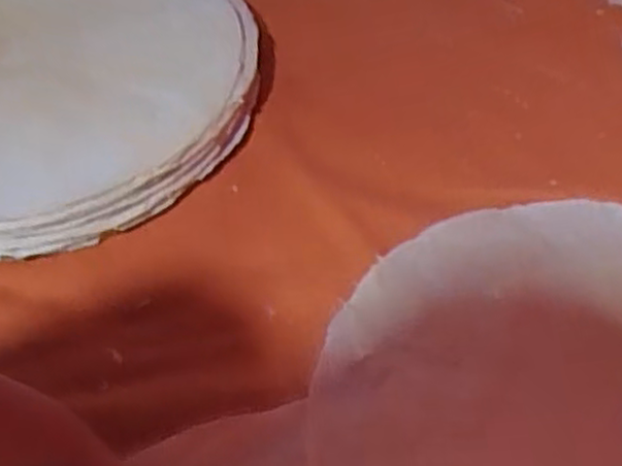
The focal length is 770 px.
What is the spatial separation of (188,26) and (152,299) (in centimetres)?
27.4

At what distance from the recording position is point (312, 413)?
1.611 feet

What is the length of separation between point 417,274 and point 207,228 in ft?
0.547

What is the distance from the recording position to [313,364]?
1.688ft

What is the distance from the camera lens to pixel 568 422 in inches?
19.20

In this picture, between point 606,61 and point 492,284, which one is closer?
point 492,284

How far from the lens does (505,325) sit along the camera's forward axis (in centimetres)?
53.5

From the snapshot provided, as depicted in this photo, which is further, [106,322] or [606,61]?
[606,61]

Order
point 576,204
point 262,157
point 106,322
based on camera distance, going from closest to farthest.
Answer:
point 106,322
point 576,204
point 262,157

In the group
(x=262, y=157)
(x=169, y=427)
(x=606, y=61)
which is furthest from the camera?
(x=606, y=61)

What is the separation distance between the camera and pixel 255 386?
50.1cm

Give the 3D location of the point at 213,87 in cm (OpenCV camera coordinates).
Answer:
(-8.1, -12.1, 63.4)

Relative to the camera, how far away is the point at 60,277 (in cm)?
56.9

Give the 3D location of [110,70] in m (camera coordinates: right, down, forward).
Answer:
(-0.178, -0.144, 0.676)

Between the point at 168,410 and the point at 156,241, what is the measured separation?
0.506 ft

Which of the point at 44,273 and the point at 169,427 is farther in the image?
the point at 44,273

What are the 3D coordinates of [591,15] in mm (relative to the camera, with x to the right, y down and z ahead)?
(270, -209, 751)

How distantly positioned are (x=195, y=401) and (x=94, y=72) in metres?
0.337

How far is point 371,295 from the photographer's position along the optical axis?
554 mm

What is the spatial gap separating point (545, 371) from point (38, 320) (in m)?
0.353

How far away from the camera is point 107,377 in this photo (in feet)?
1.655

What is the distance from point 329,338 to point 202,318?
92 mm

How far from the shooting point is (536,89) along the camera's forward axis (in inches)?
28.08
